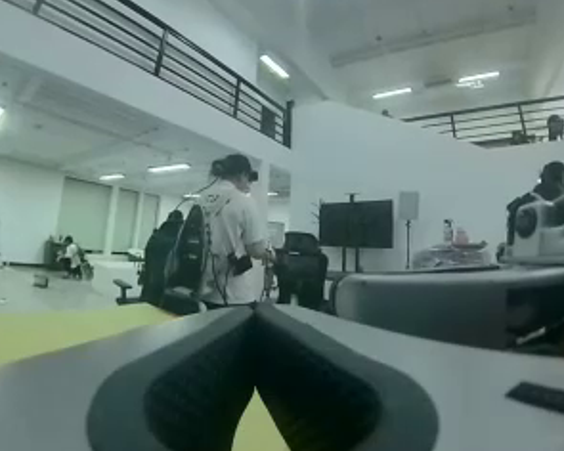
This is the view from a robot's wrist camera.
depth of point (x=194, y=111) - 301.2 cm
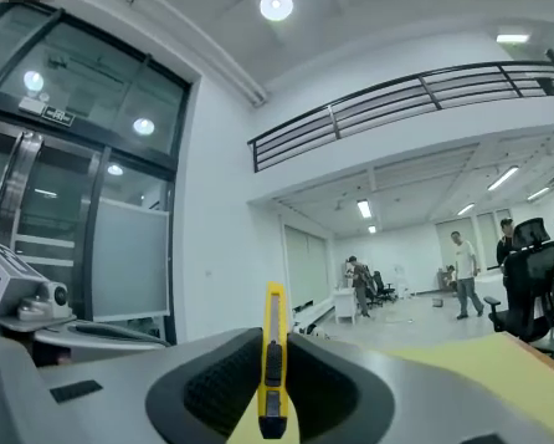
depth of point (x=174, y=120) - 240.8 cm
